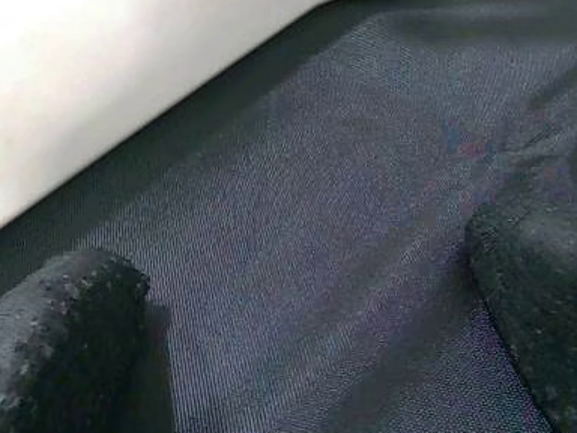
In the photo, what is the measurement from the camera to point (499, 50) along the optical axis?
0.524 ft

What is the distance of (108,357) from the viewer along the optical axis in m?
0.08

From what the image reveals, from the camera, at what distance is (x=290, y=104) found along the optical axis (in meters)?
0.15

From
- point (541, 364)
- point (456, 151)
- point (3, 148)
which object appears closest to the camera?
point (541, 364)

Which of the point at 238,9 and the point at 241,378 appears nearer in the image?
the point at 241,378

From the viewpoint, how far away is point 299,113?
0.15 meters

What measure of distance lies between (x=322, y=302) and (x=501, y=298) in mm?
33

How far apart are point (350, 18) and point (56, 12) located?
95mm

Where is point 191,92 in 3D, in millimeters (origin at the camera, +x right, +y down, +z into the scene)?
(-24, -30, 147)

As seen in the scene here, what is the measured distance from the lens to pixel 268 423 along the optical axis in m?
0.09

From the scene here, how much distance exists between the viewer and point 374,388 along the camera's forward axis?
0.322 feet

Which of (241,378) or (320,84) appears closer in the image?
(241,378)

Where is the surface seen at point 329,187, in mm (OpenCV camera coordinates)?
(9, -6, 130)

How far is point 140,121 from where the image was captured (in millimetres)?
137

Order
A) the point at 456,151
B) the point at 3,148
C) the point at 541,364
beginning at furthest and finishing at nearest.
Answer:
the point at 456,151 → the point at 3,148 → the point at 541,364

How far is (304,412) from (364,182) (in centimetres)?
5.5

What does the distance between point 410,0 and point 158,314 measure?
0.407 ft

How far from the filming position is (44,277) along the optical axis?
8.1 cm

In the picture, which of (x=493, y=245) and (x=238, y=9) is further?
(x=238, y=9)

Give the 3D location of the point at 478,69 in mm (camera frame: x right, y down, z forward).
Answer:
(49, -38, 155)

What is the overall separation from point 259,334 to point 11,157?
0.187 ft

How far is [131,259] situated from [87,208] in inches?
0.69

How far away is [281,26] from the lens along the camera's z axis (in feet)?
0.54
